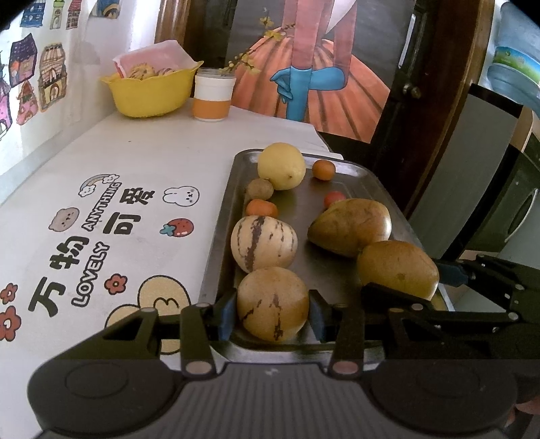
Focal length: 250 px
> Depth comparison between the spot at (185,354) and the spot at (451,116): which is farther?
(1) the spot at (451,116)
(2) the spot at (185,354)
(1) the spot at (451,116)
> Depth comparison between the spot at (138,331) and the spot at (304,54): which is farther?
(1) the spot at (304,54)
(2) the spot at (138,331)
(1) the spot at (304,54)
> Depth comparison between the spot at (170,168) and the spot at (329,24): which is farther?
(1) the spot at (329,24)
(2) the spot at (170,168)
(1) the spot at (329,24)
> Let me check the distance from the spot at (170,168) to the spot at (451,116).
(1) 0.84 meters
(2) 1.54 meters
(1) 0.84 meters
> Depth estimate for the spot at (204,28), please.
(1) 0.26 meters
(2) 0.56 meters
(2) 0.56 meters
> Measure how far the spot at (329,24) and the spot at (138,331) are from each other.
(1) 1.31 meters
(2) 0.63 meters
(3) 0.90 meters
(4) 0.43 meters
(3) 0.90 meters
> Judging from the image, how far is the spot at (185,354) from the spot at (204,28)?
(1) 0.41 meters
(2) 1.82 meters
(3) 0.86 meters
(3) 0.86 meters
